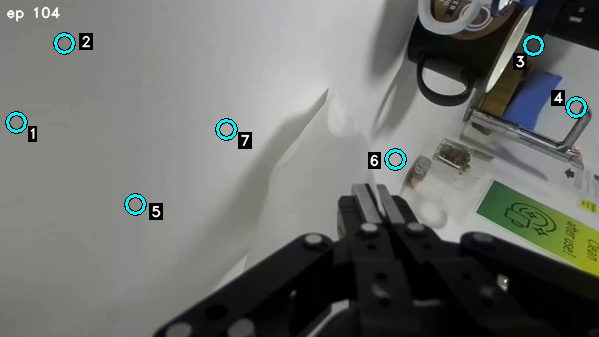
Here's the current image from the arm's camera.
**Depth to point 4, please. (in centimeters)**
122 centimeters

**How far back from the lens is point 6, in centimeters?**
64 centimeters

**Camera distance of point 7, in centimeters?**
23 centimeters

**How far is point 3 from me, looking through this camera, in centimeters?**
122 centimeters

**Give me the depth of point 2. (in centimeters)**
13 centimeters

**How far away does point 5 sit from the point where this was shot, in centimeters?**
20 centimeters

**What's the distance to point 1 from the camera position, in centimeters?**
13 centimeters

